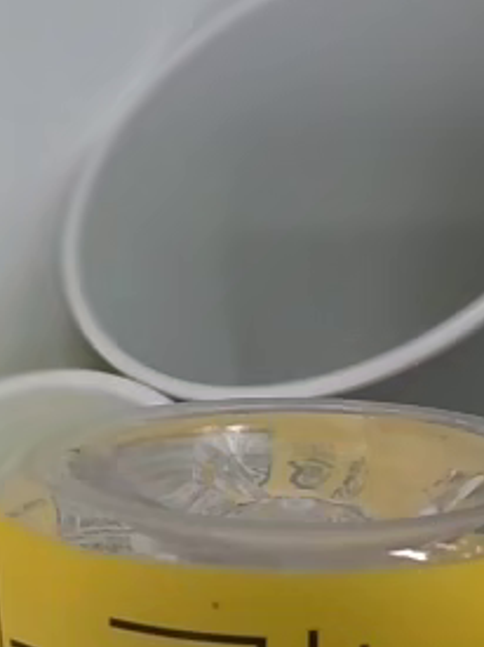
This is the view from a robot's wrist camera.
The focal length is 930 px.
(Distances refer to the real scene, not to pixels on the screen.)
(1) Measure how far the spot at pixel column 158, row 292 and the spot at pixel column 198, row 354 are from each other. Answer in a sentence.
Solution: It's about 34 mm.
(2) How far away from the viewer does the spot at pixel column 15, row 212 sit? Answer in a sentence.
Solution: The spot at pixel column 15, row 212 sits about 375 mm away.
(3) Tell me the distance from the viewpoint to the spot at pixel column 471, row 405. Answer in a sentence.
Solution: That's 288 mm.
